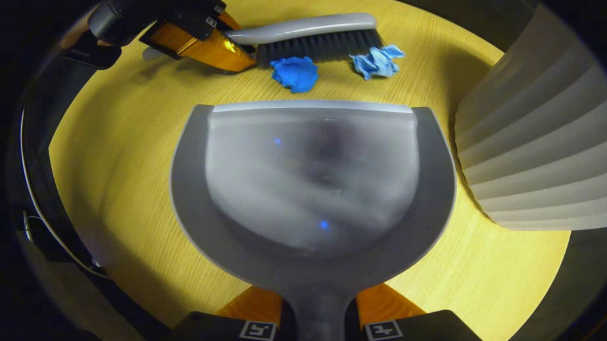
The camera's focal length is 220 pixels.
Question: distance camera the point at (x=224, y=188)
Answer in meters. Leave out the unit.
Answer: 0.159

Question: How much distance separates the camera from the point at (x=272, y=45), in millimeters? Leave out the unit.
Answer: 178

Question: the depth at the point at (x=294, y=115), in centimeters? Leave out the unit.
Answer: 16.8

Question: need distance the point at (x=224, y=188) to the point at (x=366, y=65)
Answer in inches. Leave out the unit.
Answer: 7.6

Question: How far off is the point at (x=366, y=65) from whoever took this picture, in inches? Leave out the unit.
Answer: 7.5

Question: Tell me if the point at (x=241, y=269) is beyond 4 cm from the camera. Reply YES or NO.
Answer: YES

